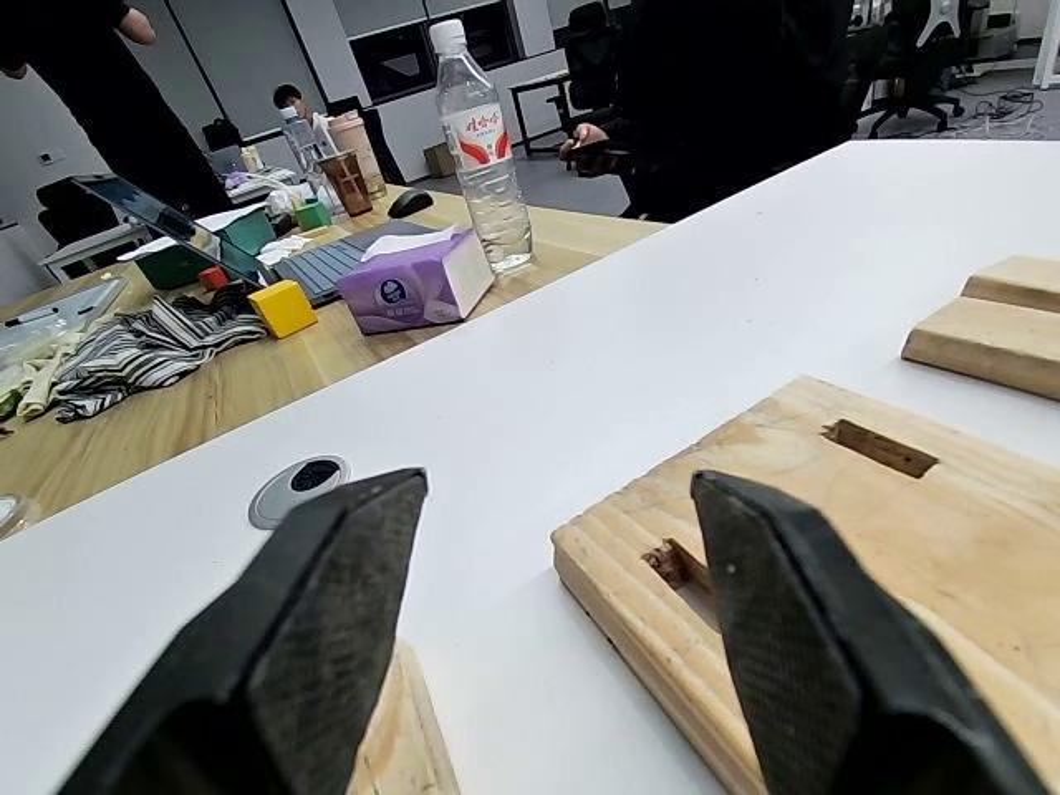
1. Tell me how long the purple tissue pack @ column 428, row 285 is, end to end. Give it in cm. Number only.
14.5
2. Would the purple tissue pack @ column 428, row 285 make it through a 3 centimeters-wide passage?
Nope.
